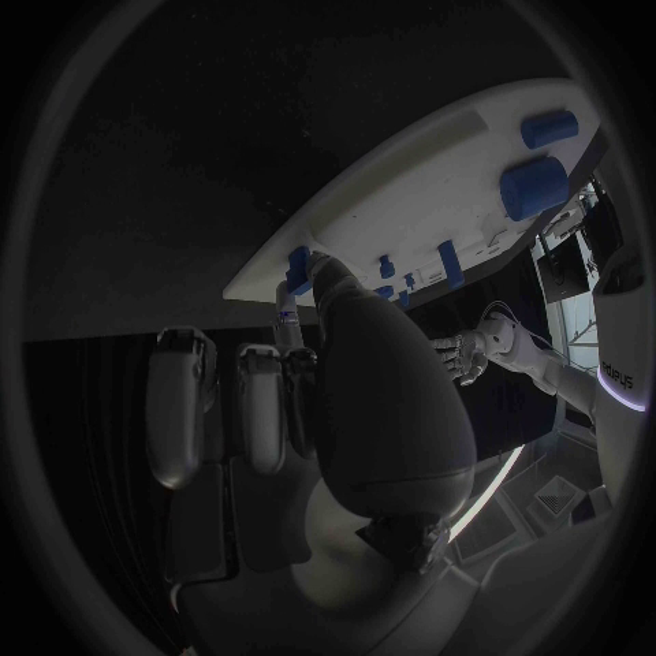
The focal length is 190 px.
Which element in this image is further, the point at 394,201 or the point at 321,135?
the point at 394,201

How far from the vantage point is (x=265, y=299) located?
0.672ft

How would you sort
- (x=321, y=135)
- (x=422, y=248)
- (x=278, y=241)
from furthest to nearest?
(x=422, y=248) → (x=278, y=241) → (x=321, y=135)

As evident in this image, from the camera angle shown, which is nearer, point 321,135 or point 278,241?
point 321,135

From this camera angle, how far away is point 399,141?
70 millimetres

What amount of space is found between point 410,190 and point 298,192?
6.3cm

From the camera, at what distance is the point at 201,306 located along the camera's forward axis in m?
0.180

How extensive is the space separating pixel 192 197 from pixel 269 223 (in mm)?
52

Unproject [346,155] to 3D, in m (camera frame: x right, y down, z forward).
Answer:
(0.012, -0.072, 0.080)

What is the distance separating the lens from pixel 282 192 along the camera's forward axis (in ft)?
0.301

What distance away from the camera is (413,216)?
0.105 m

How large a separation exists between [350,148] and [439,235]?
4.31 inches

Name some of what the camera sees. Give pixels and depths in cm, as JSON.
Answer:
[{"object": "board", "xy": [410, 179], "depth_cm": 7.6}]

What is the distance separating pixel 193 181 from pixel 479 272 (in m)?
0.665

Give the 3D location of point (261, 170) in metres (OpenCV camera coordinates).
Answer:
(-0.031, -0.063, 0.076)

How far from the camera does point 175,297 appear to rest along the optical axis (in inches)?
5.64

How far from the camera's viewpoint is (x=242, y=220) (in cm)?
10.1

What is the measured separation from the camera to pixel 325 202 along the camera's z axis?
0.097 m
